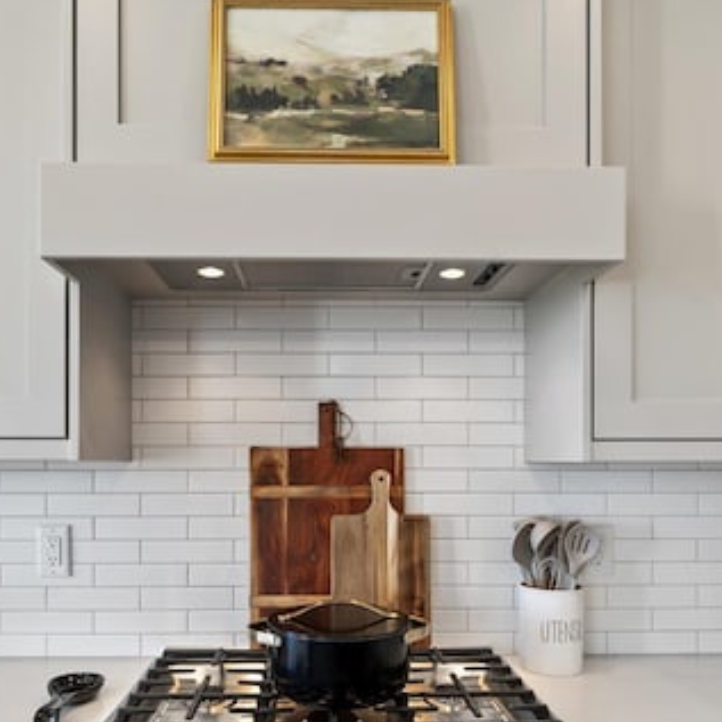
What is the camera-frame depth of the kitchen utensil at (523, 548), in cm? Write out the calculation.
Edges: (525, 520), (524, 584)
Physical size across the view ≈ 15.4 cm
Size in the image = sqrt((525 - 524)^2 + (584 - 520)^2) = 64 px
Focal length ≈ 720 px
Depth = focal length * physical size / size in the image = 720 * 15.4 / 64 = 173.2 cm
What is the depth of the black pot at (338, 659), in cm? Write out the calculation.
Edges: (250, 626), (426, 626)
Physical size across the view ≈ 30.6 cm
Size in the image = 426 - 250 = 176 px
Depth = focal length * physical size / size in the image = 720 * 30.6 / 176 = 125.2 cm
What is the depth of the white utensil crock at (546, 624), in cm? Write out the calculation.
Edges: (551, 589), (551, 676)
Physical size across the view ≈ 19.7 cm
Size in the image = 676 - 589 = 87 px
Depth = focal length * physical size / size in the image = 720 * 19.7 / 87 = 163.0 cm
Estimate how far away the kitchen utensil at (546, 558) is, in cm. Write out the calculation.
Edges: (548, 518), (544, 588)
Physical size across the view ≈ 16.6 cm
Size in the image = sqrt((548 - 544)^2 + (588 - 518)^2) = 70 px
Depth = focal length * physical size / size in the image = 720 * 16.6 / 70 = 170.7 cm
